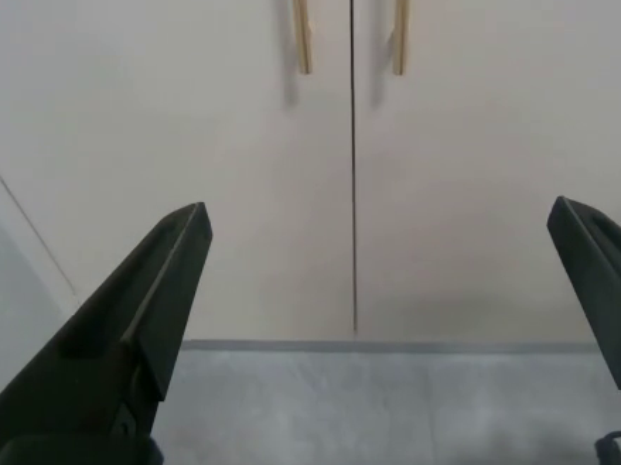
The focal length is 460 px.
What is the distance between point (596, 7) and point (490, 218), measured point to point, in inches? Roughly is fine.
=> 10 in.
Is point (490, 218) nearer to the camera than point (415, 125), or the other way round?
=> Point (415, 125).
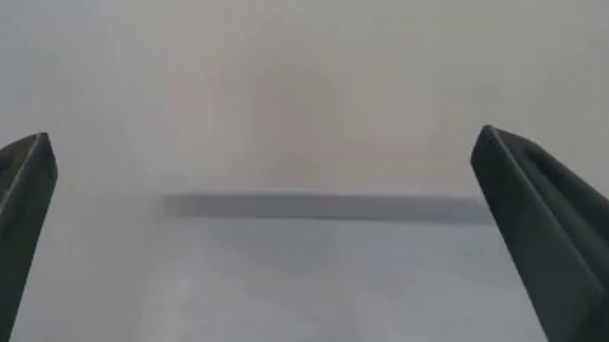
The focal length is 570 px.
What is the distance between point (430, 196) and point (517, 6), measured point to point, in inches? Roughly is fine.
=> 13 in.
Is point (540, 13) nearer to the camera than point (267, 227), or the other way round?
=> Point (540, 13).
